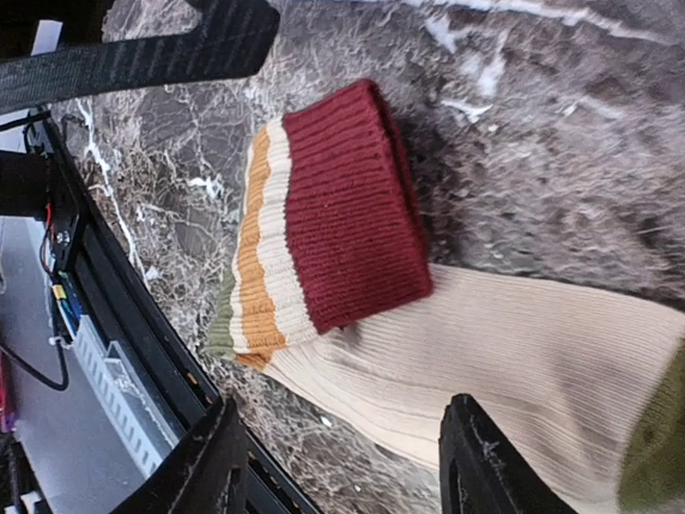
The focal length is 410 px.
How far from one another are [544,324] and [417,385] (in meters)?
0.048

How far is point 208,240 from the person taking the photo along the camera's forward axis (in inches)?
8.20

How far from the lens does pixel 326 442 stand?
0.170 meters

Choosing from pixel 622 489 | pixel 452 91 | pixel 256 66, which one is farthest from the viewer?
pixel 452 91

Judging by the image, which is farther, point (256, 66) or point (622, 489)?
point (622, 489)

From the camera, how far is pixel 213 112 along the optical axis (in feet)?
0.686

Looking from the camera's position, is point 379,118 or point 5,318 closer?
point 379,118

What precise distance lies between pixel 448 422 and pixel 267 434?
139mm

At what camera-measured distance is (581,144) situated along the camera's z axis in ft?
0.384

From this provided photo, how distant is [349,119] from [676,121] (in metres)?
0.109

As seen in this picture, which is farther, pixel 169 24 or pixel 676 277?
pixel 169 24

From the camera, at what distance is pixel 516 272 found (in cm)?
13.0

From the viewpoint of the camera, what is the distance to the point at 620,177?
0.362ft

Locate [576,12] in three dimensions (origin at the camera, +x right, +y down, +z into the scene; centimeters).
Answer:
(8.5, -8.8, 11.4)

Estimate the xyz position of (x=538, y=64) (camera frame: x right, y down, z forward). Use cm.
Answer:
(6.9, -6.8, 12.3)

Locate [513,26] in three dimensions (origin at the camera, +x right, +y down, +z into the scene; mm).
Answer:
(63, -85, 127)

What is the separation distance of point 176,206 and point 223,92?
7.1cm

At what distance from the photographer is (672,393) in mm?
90

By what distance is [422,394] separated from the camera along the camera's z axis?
13.6 centimetres

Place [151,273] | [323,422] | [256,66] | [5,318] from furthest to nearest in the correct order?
1. [5,318]
2. [151,273]
3. [323,422]
4. [256,66]

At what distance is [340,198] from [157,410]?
202mm

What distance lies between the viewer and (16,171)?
0.283m

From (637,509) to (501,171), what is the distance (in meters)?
0.131
